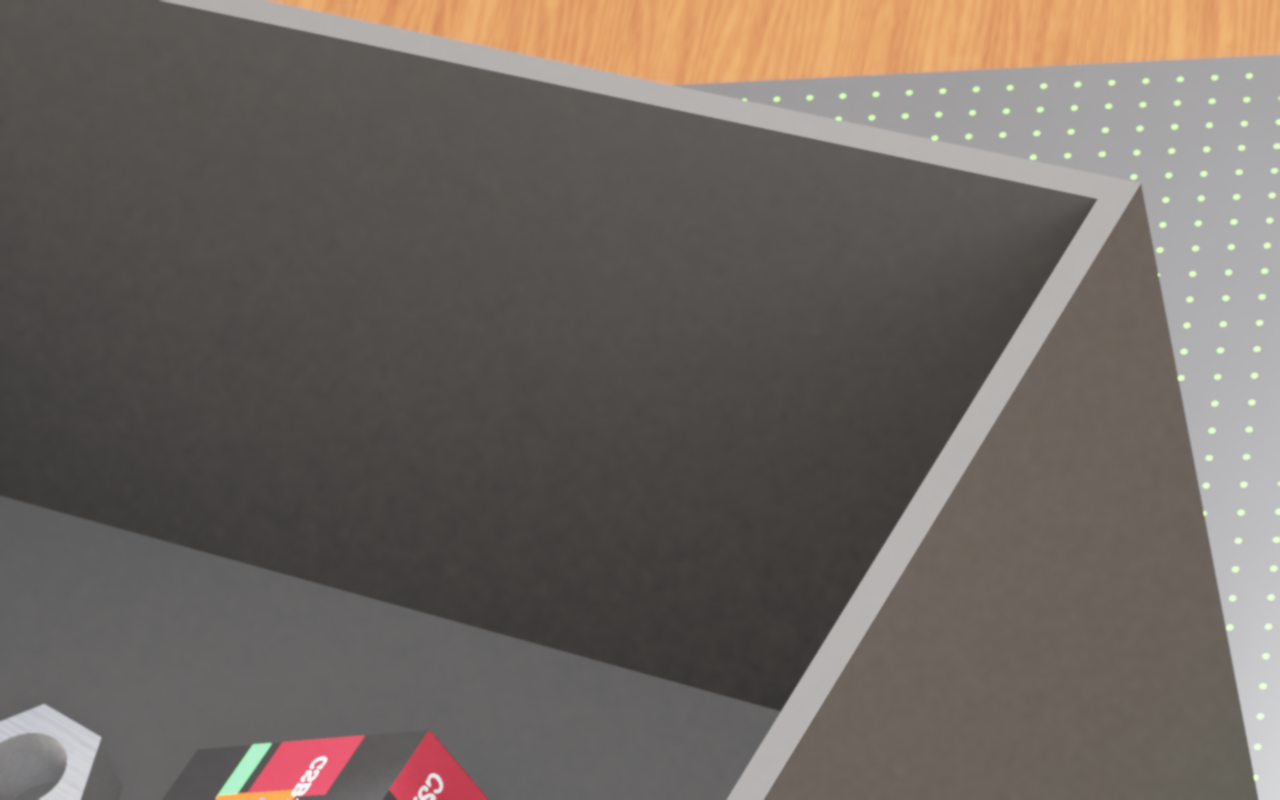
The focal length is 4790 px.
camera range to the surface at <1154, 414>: 1.06 meters
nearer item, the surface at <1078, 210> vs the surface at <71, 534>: The surface at <1078, 210>
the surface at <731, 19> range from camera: 2.44 meters
